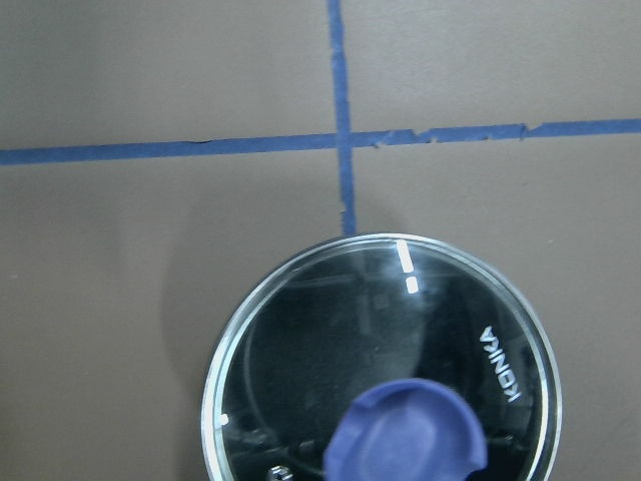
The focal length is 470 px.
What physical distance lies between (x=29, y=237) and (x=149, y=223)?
0.08 m

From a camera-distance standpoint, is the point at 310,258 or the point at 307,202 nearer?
the point at 310,258

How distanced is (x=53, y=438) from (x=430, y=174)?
307mm

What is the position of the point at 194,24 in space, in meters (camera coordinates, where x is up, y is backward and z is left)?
(0.146, -0.311, 0.084)

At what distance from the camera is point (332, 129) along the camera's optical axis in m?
0.32

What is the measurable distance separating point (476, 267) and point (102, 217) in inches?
9.32

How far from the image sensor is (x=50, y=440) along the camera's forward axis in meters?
0.30

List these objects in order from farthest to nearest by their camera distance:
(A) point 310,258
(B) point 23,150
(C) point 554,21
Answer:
(C) point 554,21, (B) point 23,150, (A) point 310,258

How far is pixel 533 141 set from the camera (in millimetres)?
326

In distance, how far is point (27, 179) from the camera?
0.30m

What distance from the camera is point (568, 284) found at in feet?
1.08

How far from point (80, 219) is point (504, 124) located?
0.966 feet

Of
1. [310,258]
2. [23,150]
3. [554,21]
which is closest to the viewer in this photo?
[310,258]

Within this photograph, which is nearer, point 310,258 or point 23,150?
point 310,258

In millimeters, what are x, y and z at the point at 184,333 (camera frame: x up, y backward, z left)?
(-60, -311, 91)

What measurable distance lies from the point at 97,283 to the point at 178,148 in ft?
0.34

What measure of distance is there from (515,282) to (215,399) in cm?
21.6

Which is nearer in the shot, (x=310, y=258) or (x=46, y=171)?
(x=310, y=258)

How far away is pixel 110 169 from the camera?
1.011 feet

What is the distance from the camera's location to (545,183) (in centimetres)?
32.7

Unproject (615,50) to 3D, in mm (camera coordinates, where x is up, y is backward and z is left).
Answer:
(137, -330, -210)

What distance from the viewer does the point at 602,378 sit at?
1.084ft

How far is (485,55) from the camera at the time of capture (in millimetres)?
324
